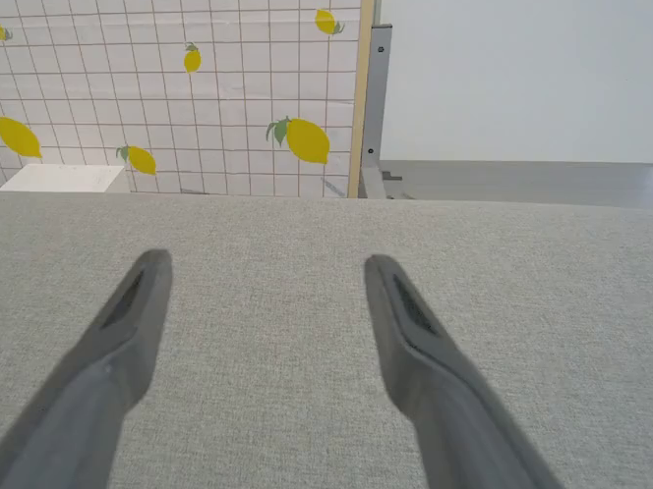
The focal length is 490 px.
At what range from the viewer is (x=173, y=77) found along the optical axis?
2.701 ft

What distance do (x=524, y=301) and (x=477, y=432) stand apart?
0.268 meters

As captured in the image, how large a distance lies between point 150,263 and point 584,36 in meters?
1.081

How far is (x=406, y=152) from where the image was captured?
1.102 m

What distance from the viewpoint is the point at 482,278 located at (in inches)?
13.31

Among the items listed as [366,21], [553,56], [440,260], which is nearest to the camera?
[440,260]

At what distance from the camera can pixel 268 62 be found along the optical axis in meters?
0.810

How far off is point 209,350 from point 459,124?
36.30 inches

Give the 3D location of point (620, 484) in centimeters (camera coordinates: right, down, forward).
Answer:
(12.4, 10.2, 22.8)

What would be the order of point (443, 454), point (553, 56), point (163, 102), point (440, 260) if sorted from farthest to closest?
point (553, 56) > point (163, 102) > point (440, 260) > point (443, 454)

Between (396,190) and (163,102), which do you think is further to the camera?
(396,190)

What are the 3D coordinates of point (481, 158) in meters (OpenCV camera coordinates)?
(0.333, -0.188, 1.112)

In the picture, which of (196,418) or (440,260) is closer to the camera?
(196,418)

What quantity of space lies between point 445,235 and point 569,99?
813mm

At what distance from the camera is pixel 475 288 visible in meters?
0.328

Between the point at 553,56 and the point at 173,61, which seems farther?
the point at 553,56

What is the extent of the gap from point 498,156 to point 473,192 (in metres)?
0.094

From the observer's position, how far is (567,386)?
0.879ft

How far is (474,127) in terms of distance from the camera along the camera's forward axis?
1.066m

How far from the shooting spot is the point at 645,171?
1.123m

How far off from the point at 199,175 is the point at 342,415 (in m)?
0.776

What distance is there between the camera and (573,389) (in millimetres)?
268

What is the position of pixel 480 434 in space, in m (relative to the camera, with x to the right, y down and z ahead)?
(0.021, 0.026, 0.072)
